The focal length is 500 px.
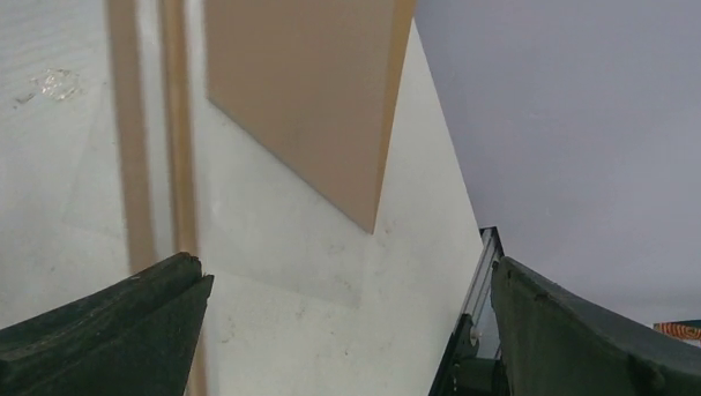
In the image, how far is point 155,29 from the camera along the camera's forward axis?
1.085ft

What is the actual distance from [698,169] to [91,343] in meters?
0.820

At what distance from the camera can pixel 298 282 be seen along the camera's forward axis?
43.3 cm

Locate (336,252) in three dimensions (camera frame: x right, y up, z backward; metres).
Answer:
(-0.013, -0.052, -0.484)

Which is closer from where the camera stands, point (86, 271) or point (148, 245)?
point (86, 271)

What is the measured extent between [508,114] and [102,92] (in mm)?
615

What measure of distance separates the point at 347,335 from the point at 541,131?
1.540 feet

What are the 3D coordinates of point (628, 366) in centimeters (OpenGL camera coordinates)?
(4.0, -2.4, -7.0)

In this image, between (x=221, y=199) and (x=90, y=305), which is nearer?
(x=90, y=305)

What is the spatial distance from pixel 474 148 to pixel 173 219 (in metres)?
0.594

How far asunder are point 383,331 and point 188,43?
35.4 centimetres

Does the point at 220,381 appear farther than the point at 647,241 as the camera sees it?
No

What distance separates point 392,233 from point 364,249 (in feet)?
0.209

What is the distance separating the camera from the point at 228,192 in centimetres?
37.3

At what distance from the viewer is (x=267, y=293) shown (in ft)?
1.307

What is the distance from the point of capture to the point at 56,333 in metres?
0.086

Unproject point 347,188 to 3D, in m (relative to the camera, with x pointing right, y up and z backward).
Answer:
(-0.003, 0.009, -0.506)

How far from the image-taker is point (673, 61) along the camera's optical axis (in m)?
0.639

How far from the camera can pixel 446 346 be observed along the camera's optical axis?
0.686 metres

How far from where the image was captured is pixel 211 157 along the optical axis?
36.3 centimetres

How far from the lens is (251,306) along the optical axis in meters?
0.383

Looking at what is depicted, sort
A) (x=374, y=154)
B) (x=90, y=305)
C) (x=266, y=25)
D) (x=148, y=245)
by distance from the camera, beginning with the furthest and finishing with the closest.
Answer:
(x=374, y=154), (x=266, y=25), (x=148, y=245), (x=90, y=305)

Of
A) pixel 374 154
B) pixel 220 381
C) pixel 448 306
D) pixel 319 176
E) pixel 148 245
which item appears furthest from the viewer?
pixel 448 306
